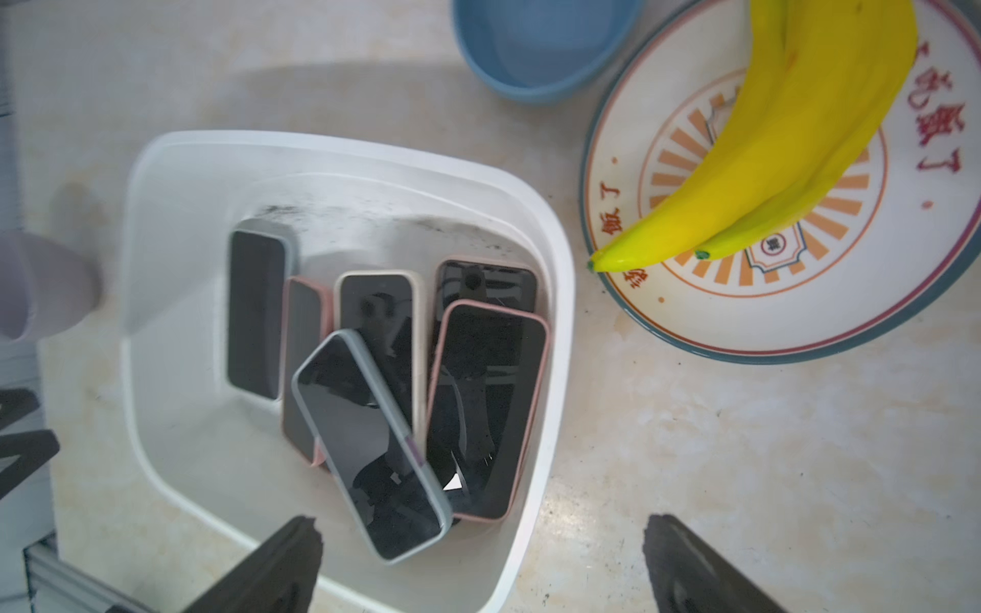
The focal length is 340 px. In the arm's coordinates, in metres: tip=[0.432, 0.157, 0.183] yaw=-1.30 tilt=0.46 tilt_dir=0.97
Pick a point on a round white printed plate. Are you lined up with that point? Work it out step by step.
Round white printed plate: pixel (876, 275)
Going straight down, the gripper lands at: (539, 405)
Error right in the picture ≈ 0.173 m
Error up in the picture ≈ 0.065 m
Picture right, in the arm's axes = (cos(yaw), sin(yaw)) = (cos(-1.30), sin(-1.30)) = (0.267, -0.964)
Picture up, in the arm's axes = (-sin(yaw), cos(yaw)) = (0.964, 0.267)
Move = error right · picture right + error up · picture up = 0.173 · (0.267, -0.964) + 0.065 · (0.964, 0.267) = (0.109, -0.149) m
New position = tip + move = (0.432, 0.157) + (0.109, -0.149) = (0.541, 0.008) m
Length of the move = √(0.109² + (-0.149)²) = 0.185 m
Lined up (within 0.02 m)? 0.185 ≥ 0.02, so no
